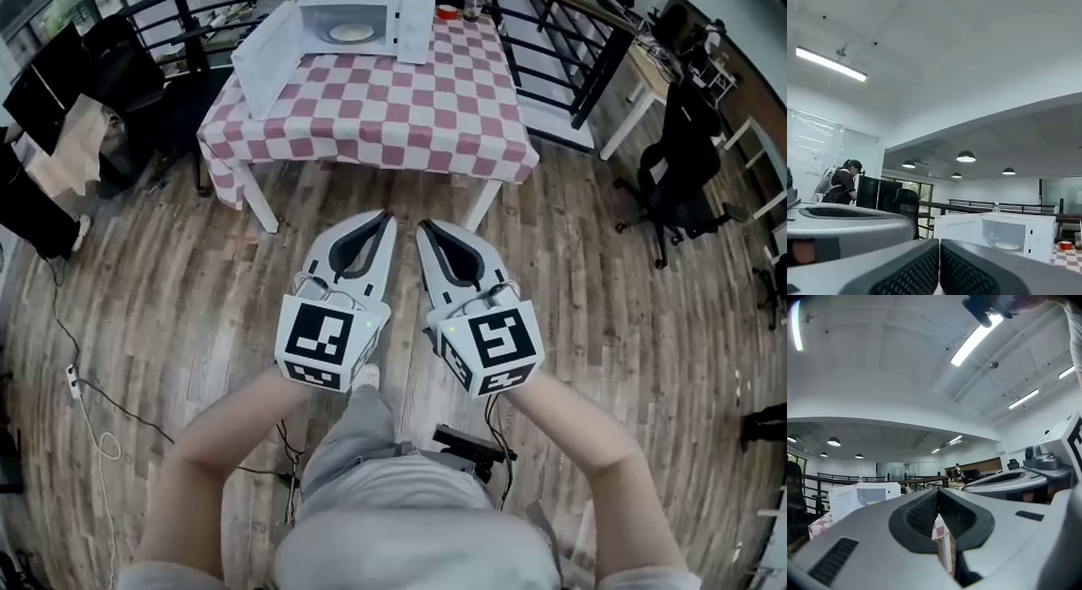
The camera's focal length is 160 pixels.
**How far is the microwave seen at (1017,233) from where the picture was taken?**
0.85 metres.

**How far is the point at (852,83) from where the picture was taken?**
3.50 metres.

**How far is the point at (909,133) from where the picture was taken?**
3.39 metres.

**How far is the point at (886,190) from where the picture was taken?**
2.06 metres.

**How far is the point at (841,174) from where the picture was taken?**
2.02 metres.

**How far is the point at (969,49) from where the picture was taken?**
2.65 metres.

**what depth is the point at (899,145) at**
3.63 metres.

